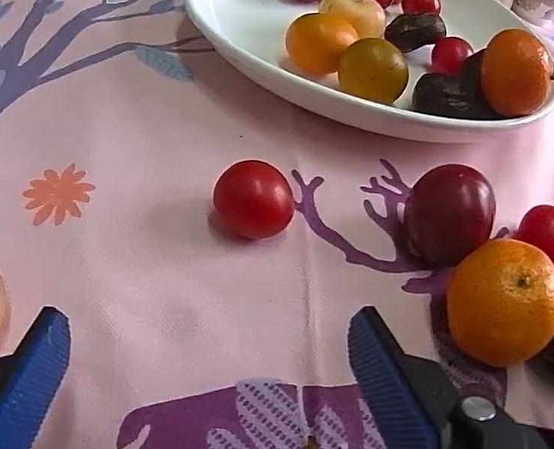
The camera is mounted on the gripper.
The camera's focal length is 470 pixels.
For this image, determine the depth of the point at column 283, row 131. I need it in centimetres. about 22.8 cm
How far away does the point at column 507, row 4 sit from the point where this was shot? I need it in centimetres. about 37.3 cm
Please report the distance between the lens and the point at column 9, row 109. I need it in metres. about 0.215 m
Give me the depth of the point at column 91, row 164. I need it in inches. about 7.8 in
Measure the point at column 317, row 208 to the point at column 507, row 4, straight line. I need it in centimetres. about 33.7 cm
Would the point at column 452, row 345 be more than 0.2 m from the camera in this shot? no
